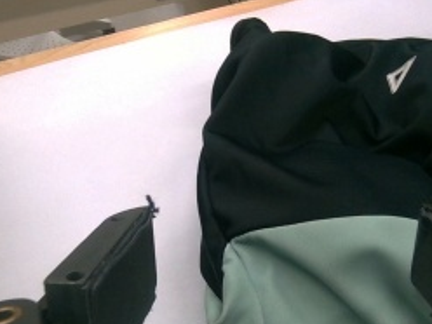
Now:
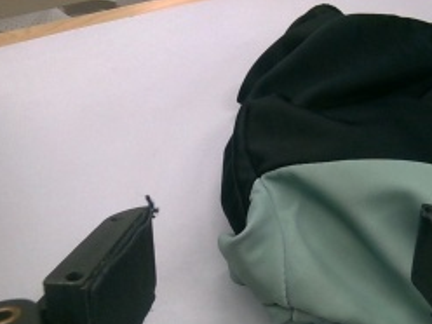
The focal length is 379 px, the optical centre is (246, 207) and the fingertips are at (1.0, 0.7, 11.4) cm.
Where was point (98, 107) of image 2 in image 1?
[90, 135]
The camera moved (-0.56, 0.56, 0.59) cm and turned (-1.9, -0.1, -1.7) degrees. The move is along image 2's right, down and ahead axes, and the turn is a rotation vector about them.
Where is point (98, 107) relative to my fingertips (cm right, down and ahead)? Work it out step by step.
In image 1: (90, 135)
Lens distortion: small
Corrected for the turn = (90, 135) rotated by (1.9, 0.1, 1.7) degrees = (92, 117)
Parallax in y = 117 − 107 = 10 px
Pixels from centre = 117 − 207 = -90 px
Depth = (focal length × move down − pixels from centre × move ahead) ÷ parallax = (379 × 0.56 − (-90) × 0.59) ÷ 10 = (212.24 − (-53.1)) ÷ 10 = 265.34 ÷ 10 = 26.5 cm
Right of the camera = (x − centre x) × depth ÷ focal length = (98 − 246) × 26.5 ÷ 379 = -10.3 cm
Down from the camera = (y − centre y) × depth ÷ focal length = (107 − 207) × 26.5 ÷ 379 = -7.0 cm
From the fingertips = (right, down, depth) − fingertips = (-10.3, -7.0, 26.5) − (1.0, 0.7, 11.4) = (-11.3, -7.7, 15.1) cm
Between the fingers? no
